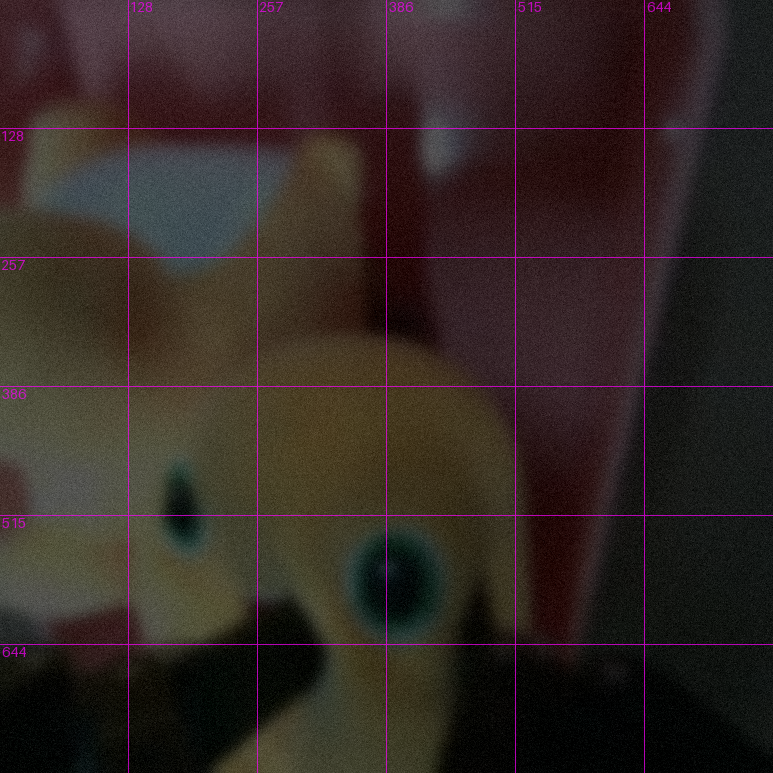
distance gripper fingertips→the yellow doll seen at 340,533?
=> 0.045 m
